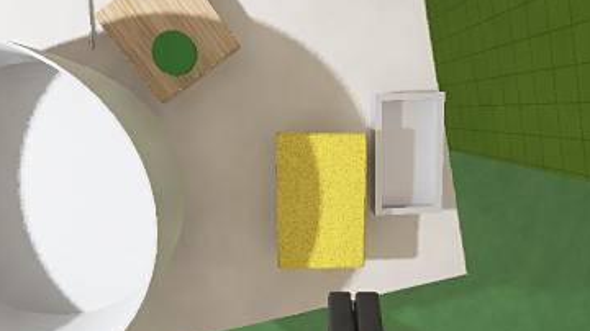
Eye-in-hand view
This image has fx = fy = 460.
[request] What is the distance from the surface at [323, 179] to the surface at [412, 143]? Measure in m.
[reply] 0.094
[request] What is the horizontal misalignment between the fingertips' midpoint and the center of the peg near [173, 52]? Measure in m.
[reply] 0.136
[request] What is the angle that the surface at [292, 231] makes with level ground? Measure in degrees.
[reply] 0
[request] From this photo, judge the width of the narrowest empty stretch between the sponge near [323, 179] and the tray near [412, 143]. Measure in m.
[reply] 0.010
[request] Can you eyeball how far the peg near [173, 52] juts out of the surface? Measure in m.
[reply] 0.008
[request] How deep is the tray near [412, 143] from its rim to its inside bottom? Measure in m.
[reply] 0.014
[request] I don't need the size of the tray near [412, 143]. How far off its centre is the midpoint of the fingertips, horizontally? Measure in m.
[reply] 0.098
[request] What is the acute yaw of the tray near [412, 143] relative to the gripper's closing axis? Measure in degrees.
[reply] 89
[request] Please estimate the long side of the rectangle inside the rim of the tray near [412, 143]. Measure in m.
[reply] 0.093
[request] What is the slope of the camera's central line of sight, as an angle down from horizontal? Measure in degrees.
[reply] 83
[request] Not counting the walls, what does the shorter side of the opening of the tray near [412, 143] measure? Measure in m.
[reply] 0.048
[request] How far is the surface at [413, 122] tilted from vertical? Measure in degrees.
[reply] 90
